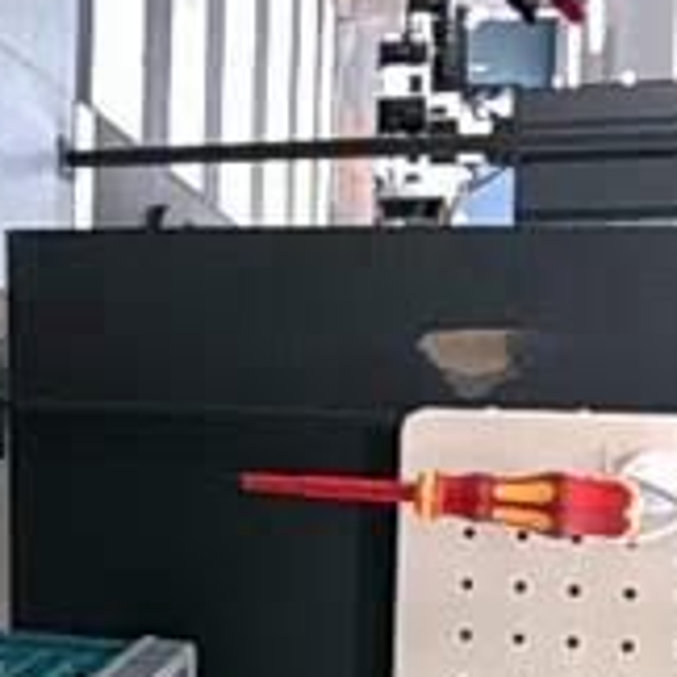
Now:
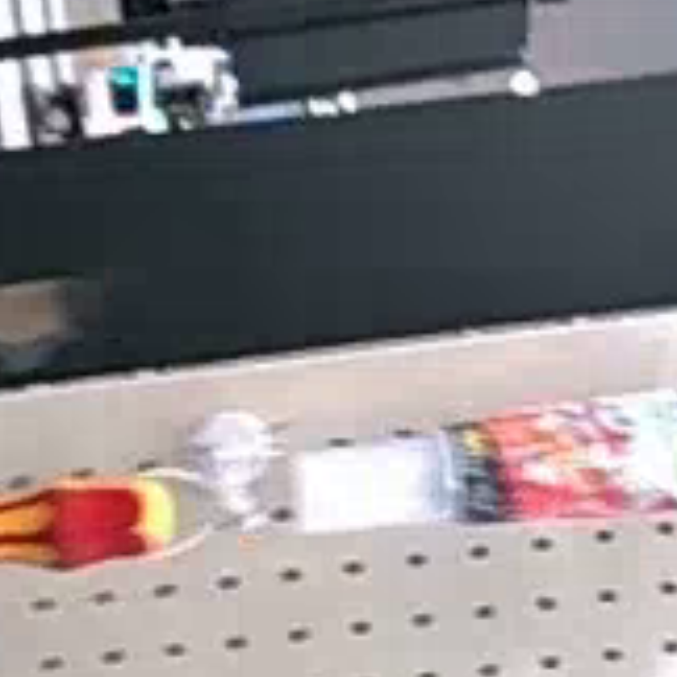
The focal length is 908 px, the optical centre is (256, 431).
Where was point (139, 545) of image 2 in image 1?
[623, 527]
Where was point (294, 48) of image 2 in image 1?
[578, 174]
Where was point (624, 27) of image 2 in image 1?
out of view
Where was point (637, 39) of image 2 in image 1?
out of view
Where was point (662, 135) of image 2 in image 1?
out of view
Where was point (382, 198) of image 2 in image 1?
out of view
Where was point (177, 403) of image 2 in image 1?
[612, 438]
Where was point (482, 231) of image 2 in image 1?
out of view
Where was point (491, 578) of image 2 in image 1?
out of view
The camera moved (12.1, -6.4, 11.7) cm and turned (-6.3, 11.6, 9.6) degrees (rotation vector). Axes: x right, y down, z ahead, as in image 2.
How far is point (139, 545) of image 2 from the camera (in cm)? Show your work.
In image 1: (623, 527)
Lens distortion: small
Corrected for the turn = (623, 527) rotated by (6.3, -11.6, -9.6) degrees = (425, 380)
Disparity in x = 425 - 139 = 286 px
Pixels from centre = 425 - 256 = 169 px
Depth = (focal length * move right - pixels from centre * move ahead) / disparity = (908 * 12.1 - 169 * 11.7) / 286 = (10986.8 - 1977.3) / 286 = 9009.5 / 286 = 31.5 cm
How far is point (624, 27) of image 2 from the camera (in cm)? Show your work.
In image 1: out of view, so can't triangulate
Estimated depth: about 381.5 cm
